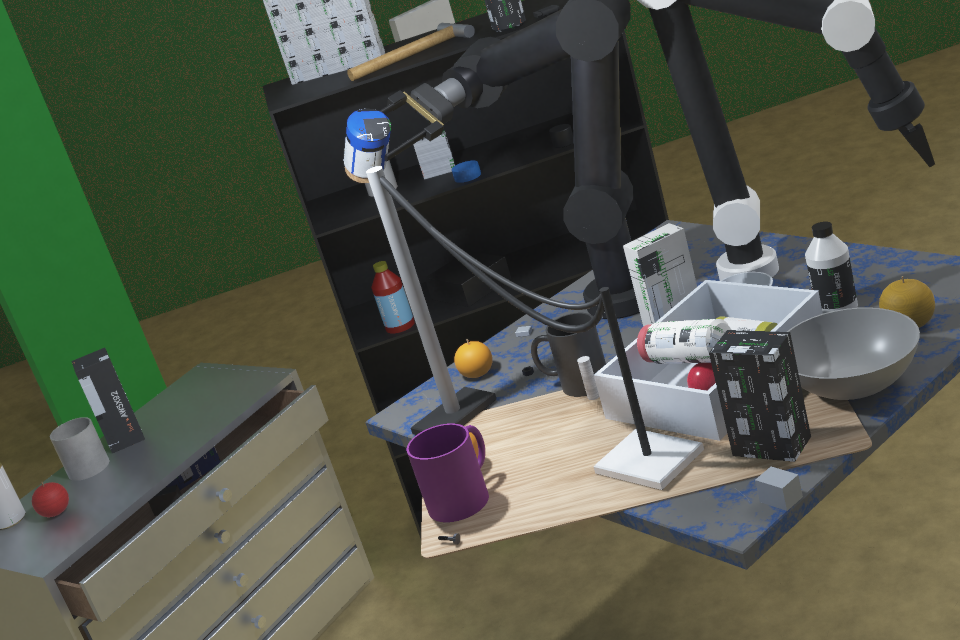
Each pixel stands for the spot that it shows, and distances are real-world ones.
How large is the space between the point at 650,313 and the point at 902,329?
405 mm

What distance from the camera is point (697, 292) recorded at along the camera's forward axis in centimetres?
211.3

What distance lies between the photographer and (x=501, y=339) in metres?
2.330

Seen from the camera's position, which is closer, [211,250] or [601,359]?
[601,359]

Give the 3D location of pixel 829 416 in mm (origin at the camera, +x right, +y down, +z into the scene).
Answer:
(473, 131, 1830)

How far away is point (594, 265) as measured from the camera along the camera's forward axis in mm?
2281

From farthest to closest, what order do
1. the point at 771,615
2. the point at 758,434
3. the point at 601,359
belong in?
the point at 771,615 > the point at 601,359 > the point at 758,434

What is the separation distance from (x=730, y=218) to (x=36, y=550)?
4.628ft

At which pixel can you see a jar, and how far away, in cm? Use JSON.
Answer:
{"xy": [680, 340], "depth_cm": 191.9}

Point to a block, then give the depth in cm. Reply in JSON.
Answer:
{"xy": [779, 488], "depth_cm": 166.2}

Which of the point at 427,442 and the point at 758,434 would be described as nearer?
the point at 758,434

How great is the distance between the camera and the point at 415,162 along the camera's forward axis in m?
3.078

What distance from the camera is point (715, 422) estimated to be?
183.9 cm

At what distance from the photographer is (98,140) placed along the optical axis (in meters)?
4.857

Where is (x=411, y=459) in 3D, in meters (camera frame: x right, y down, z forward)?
(-0.093, 0.189, 1.835)

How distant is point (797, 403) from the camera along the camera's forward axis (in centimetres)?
175.6

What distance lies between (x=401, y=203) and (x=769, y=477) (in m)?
0.646

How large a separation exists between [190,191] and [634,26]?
69.77 inches

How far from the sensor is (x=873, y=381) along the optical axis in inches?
70.31
